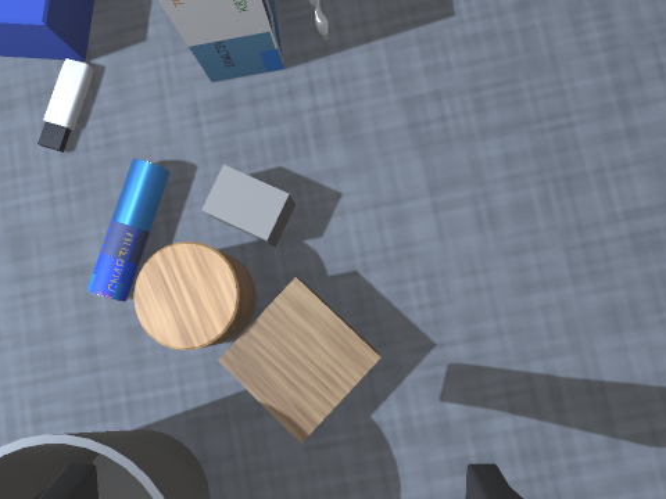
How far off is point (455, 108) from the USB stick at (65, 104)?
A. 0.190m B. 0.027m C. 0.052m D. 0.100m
A
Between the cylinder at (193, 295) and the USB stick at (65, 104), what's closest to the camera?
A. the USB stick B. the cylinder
B
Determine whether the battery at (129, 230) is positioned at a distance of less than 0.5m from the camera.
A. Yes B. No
A
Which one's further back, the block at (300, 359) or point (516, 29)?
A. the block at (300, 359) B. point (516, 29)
B
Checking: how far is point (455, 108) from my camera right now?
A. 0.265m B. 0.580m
A
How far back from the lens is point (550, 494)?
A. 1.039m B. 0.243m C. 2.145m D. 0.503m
B
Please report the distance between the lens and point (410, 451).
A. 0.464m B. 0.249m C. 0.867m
B
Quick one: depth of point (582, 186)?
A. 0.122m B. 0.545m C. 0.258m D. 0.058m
C
